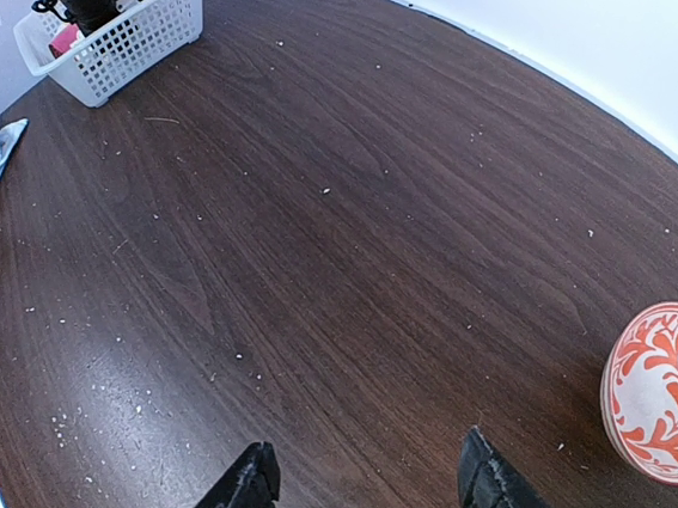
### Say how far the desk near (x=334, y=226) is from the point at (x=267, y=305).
Roughly 3.2 inches.

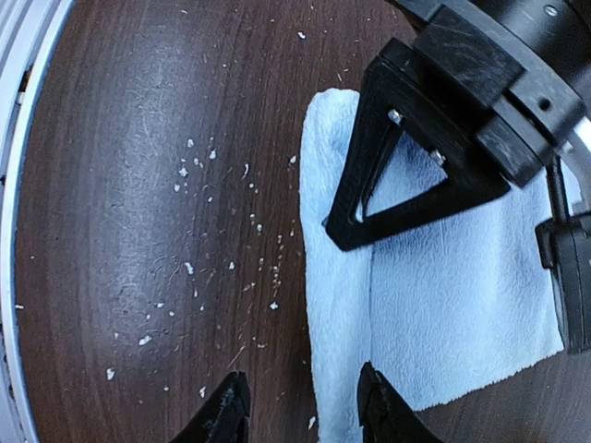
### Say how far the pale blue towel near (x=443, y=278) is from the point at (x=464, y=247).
Roughly 0.9 inches.

